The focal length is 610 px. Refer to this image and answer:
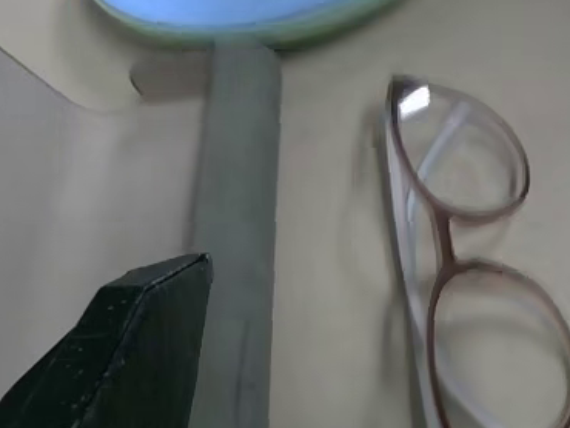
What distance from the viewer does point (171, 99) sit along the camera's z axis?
0.721ft

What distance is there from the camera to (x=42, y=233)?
21.3cm

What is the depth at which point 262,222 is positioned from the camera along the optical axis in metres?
0.167

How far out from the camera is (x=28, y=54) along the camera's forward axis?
0.819 feet

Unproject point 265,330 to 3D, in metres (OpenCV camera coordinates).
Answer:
(-0.004, 0.029, 0.154)

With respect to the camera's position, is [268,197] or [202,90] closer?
[268,197]

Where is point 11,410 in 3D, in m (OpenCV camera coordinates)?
(-0.028, 0.020, 0.066)

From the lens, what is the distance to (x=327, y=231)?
18.6 cm

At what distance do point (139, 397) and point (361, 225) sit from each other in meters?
0.118

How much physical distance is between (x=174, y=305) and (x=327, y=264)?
0.321 ft

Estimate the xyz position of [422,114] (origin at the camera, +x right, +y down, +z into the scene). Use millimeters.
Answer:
(45, -32, 193)

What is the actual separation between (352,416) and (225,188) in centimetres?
7.2

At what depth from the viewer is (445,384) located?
6.29 inches

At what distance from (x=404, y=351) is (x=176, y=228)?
8.2 cm

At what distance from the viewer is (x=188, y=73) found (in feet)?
0.720

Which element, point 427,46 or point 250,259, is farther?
point 427,46

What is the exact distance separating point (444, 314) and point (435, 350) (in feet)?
0.033

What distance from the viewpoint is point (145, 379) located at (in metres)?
0.076

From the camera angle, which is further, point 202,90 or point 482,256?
point 202,90

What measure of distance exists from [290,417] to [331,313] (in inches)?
1.21

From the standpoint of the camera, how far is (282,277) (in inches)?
7.25
